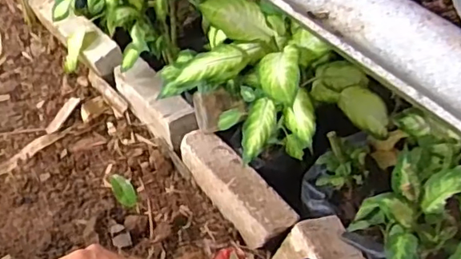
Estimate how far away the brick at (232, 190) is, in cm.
114.4
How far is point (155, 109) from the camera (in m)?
1.228
